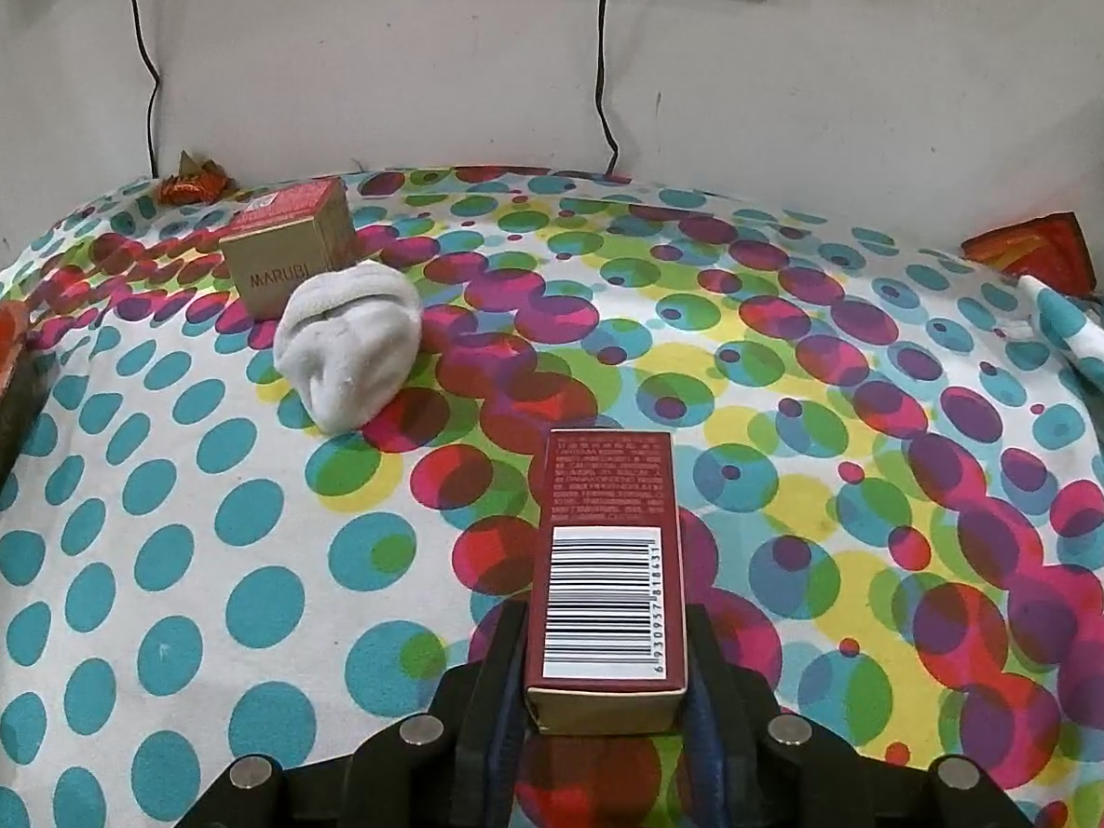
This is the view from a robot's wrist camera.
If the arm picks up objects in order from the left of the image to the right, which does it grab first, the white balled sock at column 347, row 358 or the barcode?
the white balled sock
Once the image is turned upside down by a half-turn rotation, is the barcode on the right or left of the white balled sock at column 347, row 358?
left
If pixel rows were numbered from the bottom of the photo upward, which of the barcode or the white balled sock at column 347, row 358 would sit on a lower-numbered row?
the barcode
